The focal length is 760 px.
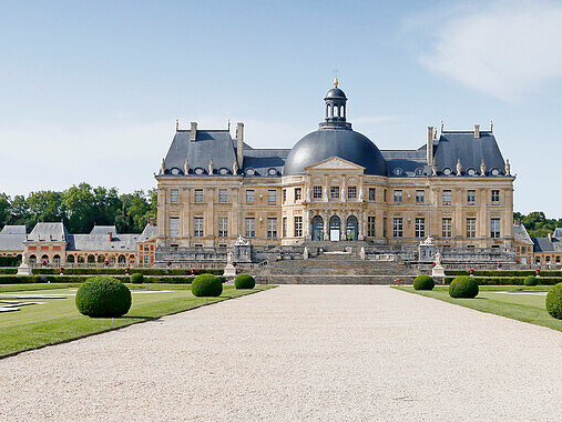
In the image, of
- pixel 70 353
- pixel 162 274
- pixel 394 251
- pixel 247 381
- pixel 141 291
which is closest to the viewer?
pixel 247 381

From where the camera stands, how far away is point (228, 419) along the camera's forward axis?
7.78 meters

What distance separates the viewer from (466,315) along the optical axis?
21.5 metres

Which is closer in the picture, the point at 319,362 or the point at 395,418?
the point at 395,418

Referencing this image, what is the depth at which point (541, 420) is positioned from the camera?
296 inches

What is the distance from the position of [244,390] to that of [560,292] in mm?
12050

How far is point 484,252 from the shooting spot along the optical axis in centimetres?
7252

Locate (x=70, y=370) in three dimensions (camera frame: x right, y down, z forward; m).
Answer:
(-3.06, 2.34, 11.31)

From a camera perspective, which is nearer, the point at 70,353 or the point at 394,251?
the point at 70,353

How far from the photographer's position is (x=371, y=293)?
37.6 meters

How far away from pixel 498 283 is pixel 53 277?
29389 millimetres

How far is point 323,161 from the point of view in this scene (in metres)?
77.6

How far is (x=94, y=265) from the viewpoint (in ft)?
211

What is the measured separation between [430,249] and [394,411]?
6114 cm

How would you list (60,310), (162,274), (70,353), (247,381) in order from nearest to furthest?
1. (247,381)
2. (70,353)
3. (60,310)
4. (162,274)

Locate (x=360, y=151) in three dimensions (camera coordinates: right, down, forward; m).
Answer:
(8.45, -6.16, 79.99)

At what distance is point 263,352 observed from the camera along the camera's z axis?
1336 cm

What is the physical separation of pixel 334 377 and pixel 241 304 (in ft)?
54.9

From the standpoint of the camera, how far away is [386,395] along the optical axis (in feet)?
29.5

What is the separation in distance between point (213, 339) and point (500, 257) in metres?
61.5

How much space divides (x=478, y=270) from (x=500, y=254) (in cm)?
1744

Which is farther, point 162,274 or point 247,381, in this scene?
point 162,274

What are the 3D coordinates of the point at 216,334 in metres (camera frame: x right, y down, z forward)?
(-1.36, 2.65, 16.34)
